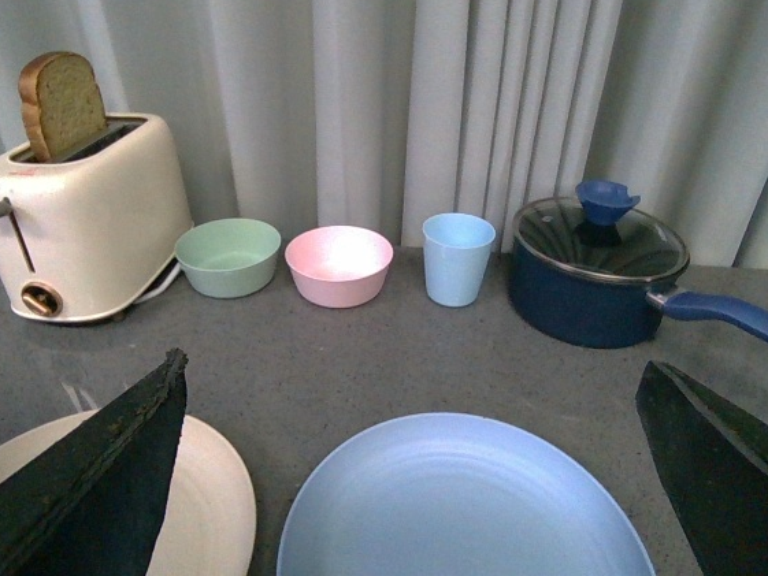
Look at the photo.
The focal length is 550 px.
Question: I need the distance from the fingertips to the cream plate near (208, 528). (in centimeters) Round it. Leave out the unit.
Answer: 32

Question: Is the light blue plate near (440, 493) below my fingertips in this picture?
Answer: yes

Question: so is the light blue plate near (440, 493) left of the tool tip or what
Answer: no

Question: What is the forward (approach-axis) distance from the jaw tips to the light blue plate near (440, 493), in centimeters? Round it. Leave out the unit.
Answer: 17

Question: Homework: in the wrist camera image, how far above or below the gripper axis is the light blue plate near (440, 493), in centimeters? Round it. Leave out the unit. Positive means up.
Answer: -27

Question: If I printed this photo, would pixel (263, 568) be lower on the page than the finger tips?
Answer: yes

